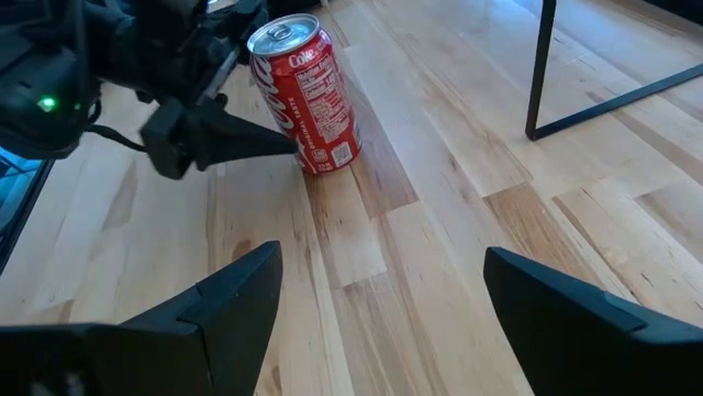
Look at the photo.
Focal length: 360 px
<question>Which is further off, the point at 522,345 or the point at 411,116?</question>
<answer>point at 411,116</answer>
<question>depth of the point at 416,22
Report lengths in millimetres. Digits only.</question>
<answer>474</answer>
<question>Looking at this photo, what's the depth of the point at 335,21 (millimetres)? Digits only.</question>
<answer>529</answer>
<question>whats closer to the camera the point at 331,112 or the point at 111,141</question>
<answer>point at 331,112</answer>
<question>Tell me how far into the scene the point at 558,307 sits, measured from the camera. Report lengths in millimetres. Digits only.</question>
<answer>75</answer>
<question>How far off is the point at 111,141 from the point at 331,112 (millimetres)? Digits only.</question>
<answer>350</answer>
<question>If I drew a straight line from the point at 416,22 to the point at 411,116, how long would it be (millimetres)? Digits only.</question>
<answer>194</answer>
